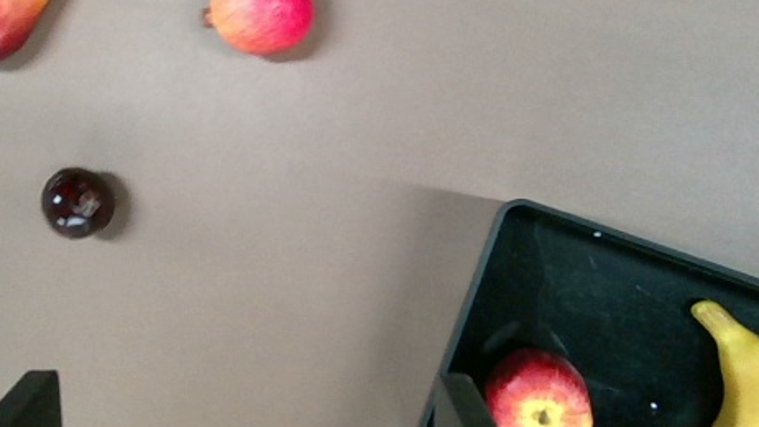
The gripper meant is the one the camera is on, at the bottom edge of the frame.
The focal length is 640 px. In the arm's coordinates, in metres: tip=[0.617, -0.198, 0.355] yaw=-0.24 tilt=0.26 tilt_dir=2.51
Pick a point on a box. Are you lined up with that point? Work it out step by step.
Box: pixel (644, 250)
Spot straight below the gripper: (384, 246)
Error right in the picture ~ 0.189 m
Error up in the picture ~ -0.002 m
Picture right, in the arm's axes = (cos(yaw), sin(yaw)) = (cos(-0.24), sin(-0.24)) = (0.971, -0.238)
Picture up, in the arm's axes = (-sin(yaw), cos(yaw)) = (0.238, 0.971)
Move = error right * picture right + error up * picture up = 0.189 * (0.971, -0.238) + (-0.002) * (0.238, 0.971) = (0.183, -0.047) m
Target = tip + move = (0.617, -0.198) + (0.183, -0.047) = (0.800, -0.245) m
Distance to move = sqrt(0.183**2 + (-0.047)**2) = 0.189 m
Lined up (within 0.02 m)? 0.189 >= 0.02, so no
